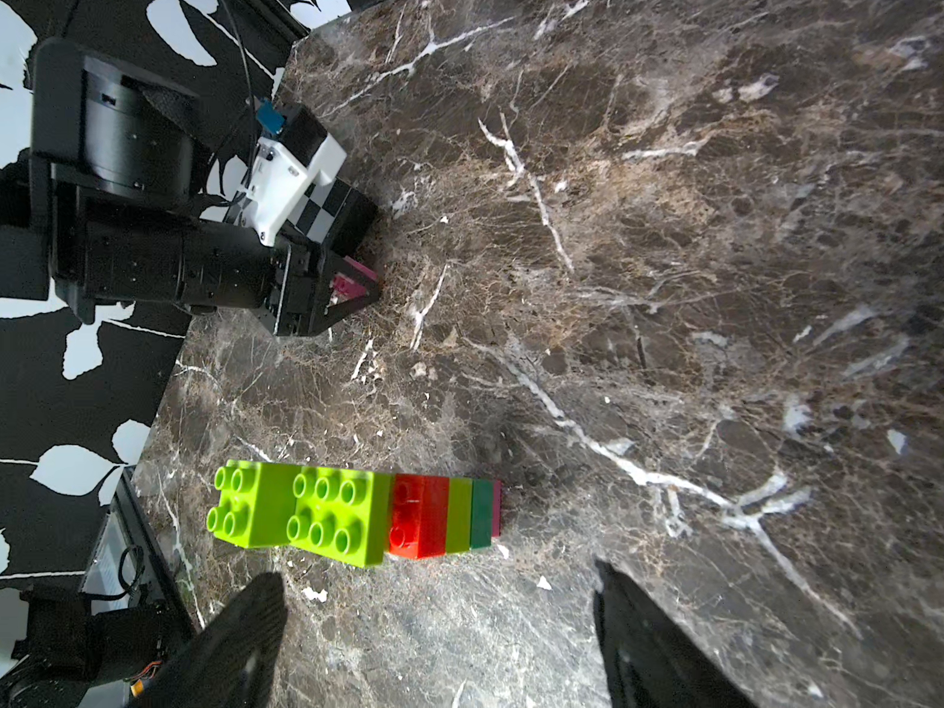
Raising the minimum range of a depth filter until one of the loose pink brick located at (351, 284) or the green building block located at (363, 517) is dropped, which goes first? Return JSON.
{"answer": "the green building block"}
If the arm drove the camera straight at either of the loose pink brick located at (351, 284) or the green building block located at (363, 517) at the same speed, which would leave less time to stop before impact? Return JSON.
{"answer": "the green building block"}
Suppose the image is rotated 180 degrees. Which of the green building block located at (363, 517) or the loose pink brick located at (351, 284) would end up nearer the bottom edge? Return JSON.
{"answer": "the loose pink brick"}
